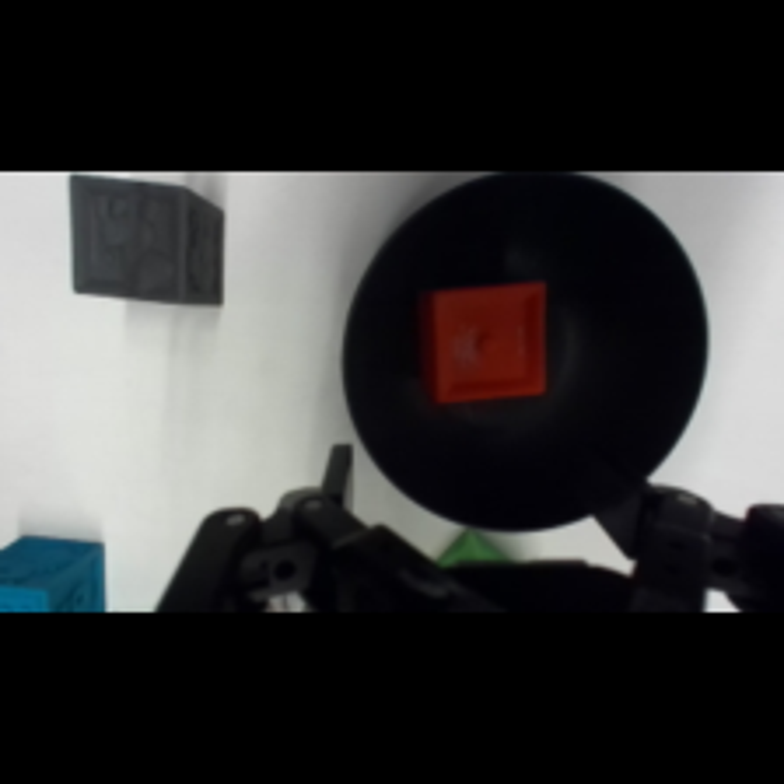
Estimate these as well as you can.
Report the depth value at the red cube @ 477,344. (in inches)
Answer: approximately 8.7 in
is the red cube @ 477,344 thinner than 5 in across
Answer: yep
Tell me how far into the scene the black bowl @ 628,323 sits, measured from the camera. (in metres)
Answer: approximately 0.234 m
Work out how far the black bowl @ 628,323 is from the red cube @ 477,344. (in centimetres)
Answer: approximately 8.7 cm
